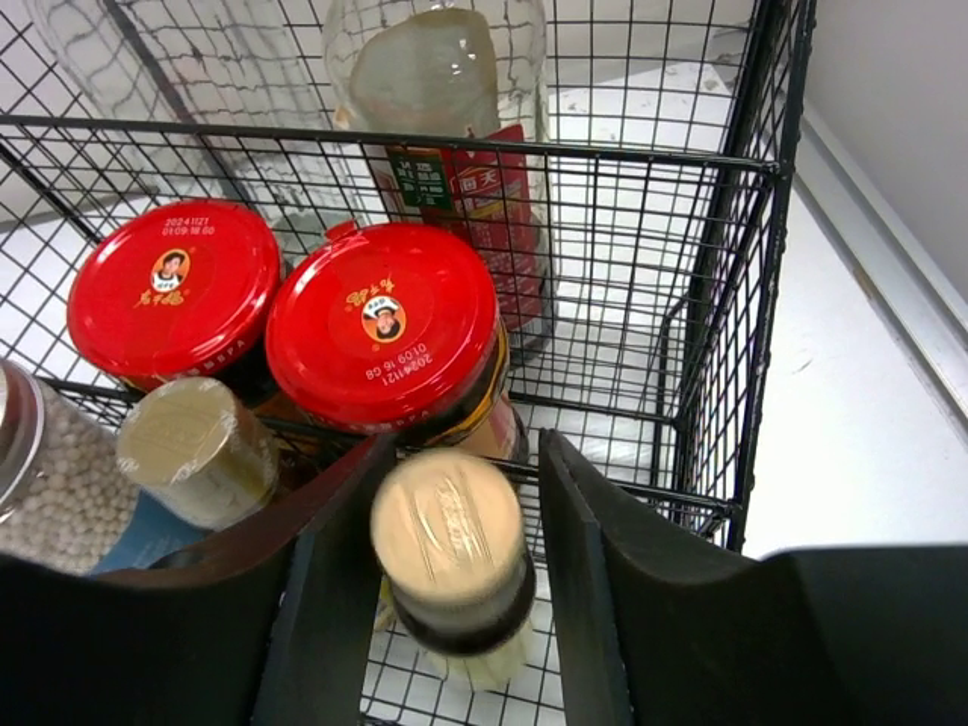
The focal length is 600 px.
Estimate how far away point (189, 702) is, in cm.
5.0
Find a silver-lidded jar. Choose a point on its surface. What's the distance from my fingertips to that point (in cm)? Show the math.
Where the fingertips would meet: pixel (465, 444), depth ≈ 14.9 cm
Silver-lidded jar: pixel (192, 446), depth ≈ 12.9 cm
Ahead = object depth - fingertip depth = 12.9 - 14.9 = -2.0 cm
Right of the fingertips ≈ -5.9 cm
Down from the fingertips ≈ -0.2 cm
Total distance = √(ahead² + right² + down²) = √((-2.0)² + (-5.9)² + (-0.2)²) = 6.2 cm
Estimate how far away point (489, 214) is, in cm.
18.9
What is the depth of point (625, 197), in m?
0.403
